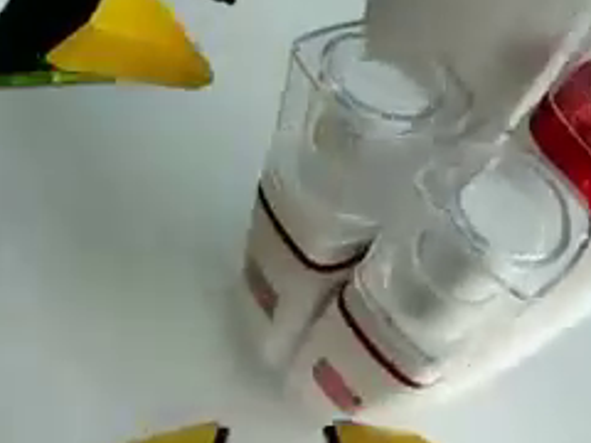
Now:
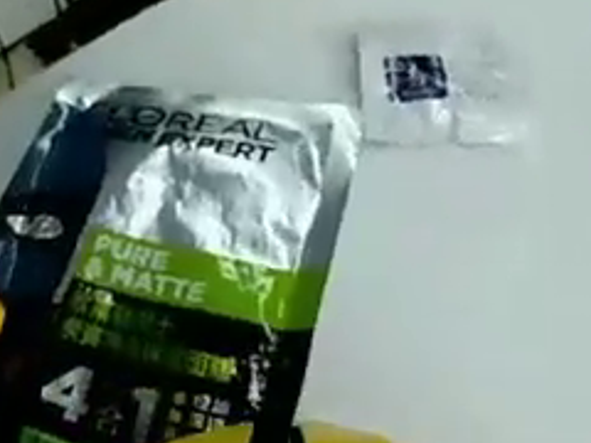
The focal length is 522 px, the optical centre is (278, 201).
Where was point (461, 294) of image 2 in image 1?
[202, 22]
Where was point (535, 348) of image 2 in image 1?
[232, 45]
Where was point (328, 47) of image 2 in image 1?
out of view
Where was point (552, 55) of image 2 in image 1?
out of view
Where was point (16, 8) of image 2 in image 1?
out of view
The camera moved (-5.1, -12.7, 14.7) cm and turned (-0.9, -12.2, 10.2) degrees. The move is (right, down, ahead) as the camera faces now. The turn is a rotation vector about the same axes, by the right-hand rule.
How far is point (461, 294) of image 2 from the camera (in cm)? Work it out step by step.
In image 1: (202, 22)
Lens distortion: too large to triangulate
Depth by eye ≈ 13.6 cm
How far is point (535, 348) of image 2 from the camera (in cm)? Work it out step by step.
In image 1: (232, 45)
Lens distortion: too large to triangulate
Depth by eye ≈ 12.4 cm
